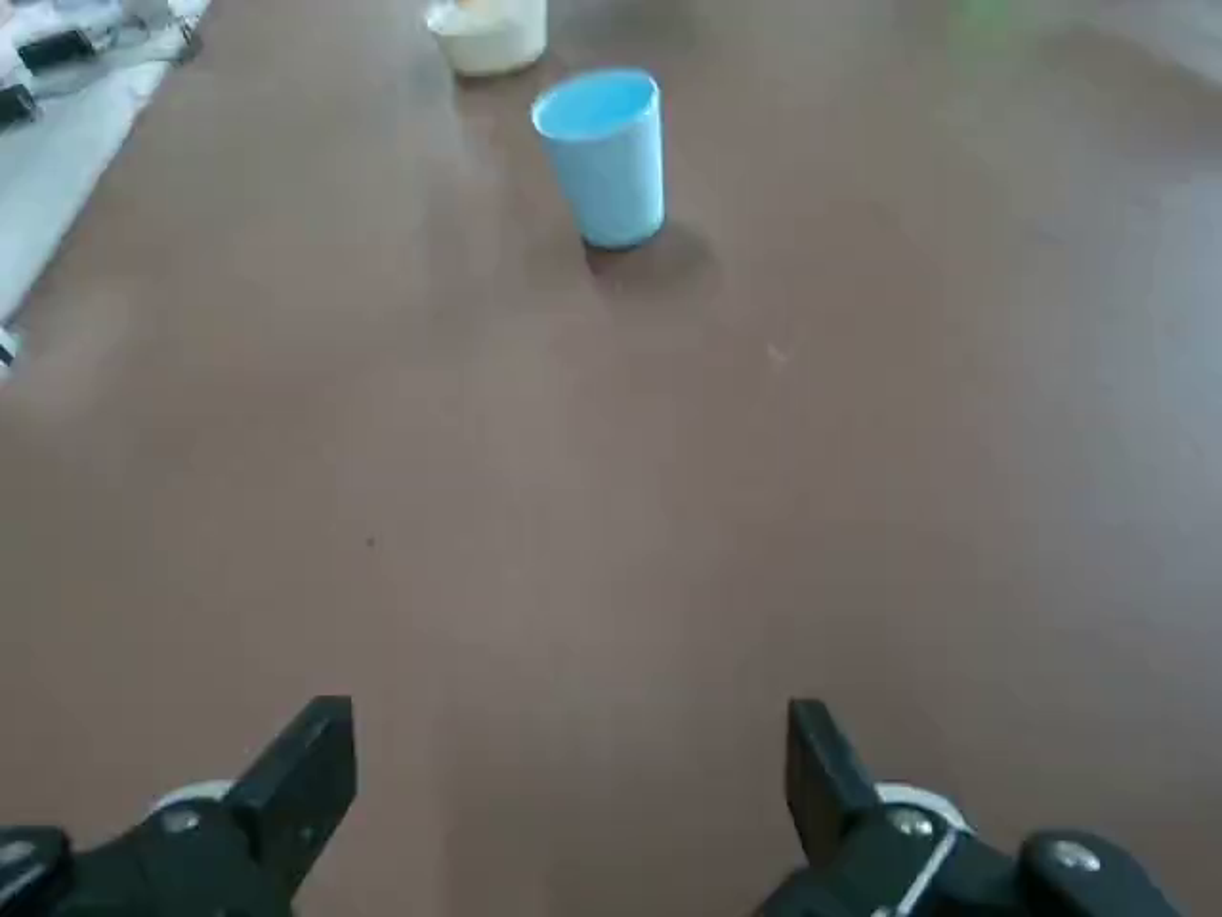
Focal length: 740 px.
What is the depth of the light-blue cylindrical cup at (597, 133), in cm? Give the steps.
True size ~ 10.6 cm
Endpoints: (594, 72), (603, 247)
Apparent size = sqrt((603 - 594)**2 + (247 - 72)**2) = 175 px
Distance = focal length * true size / apparent size = 740 * 10.6 / 175 = 44.8 cm
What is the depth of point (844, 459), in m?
0.338
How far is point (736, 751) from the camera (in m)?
0.262
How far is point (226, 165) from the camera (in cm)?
67.7
